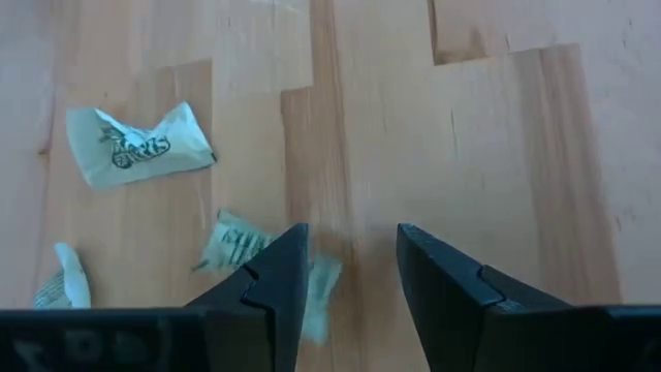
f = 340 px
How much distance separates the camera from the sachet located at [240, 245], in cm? 12.1 cm.
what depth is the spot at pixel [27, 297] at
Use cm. 14.8 cm.
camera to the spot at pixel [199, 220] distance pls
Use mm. 130 mm.
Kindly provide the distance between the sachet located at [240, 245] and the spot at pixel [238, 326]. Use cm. 7.8 cm.
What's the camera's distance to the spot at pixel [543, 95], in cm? 10.4 cm.
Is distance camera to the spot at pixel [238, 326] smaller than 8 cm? Yes.
